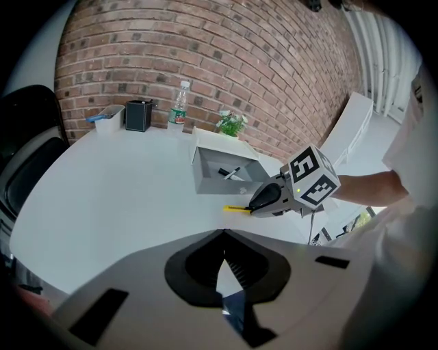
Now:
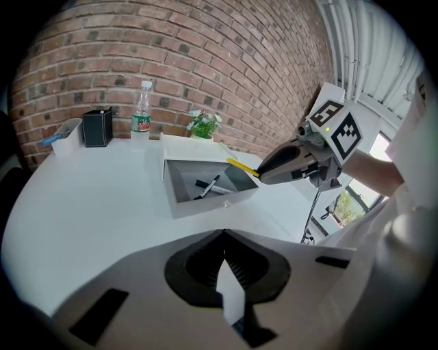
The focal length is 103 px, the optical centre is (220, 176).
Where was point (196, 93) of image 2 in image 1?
[227, 96]
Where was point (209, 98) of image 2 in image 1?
[238, 100]
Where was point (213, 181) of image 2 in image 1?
[234, 171]
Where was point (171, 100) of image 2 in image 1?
[204, 100]
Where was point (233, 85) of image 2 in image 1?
[261, 90]
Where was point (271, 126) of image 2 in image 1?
[296, 132]
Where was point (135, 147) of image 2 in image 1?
[170, 136]
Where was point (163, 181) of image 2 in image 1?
[191, 165]
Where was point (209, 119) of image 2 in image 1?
[236, 120]
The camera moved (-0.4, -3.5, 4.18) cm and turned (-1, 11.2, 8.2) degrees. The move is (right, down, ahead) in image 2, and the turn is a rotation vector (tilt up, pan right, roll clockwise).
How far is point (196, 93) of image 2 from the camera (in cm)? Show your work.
Match in image 1: (227, 96)
Lens distortion: too large to triangulate
Estimated depth ≈ 38.4 cm
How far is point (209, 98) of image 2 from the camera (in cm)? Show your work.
Match in image 1: (238, 100)
Lens distortion: too large to triangulate
Estimated depth ≈ 42.5 cm
